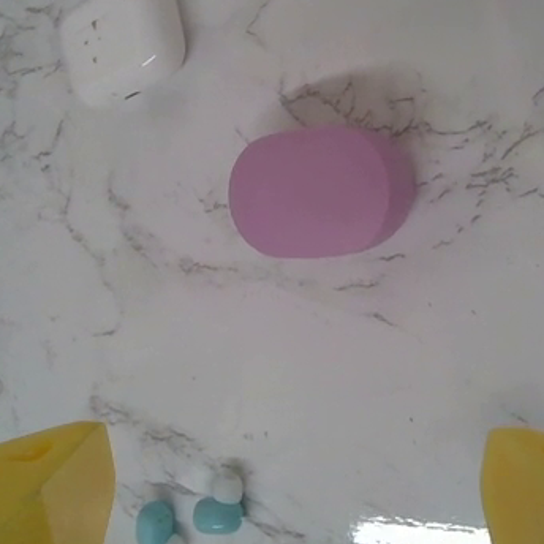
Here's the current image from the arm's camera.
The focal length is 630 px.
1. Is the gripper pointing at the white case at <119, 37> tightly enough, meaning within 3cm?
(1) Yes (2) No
(2)
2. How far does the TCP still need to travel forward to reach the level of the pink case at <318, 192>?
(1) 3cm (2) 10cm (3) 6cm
(2)
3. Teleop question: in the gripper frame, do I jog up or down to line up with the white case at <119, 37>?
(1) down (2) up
(2)
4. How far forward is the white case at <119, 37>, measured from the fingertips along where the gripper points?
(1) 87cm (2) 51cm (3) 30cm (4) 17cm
(4)
